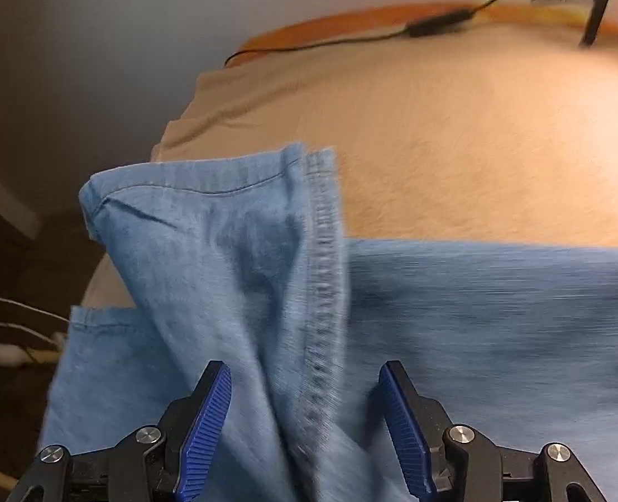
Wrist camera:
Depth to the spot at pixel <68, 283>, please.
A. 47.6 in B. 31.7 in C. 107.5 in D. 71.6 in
B. 31.7 in
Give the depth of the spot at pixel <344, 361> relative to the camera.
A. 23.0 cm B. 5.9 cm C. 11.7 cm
C. 11.7 cm
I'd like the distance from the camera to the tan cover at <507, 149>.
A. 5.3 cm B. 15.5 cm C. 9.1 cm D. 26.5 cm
B. 15.5 cm
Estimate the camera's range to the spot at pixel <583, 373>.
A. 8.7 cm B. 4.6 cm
A. 8.7 cm
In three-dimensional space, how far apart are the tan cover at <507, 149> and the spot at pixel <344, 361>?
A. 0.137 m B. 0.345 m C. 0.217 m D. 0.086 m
A. 0.137 m
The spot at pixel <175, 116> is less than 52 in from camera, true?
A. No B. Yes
B. Yes
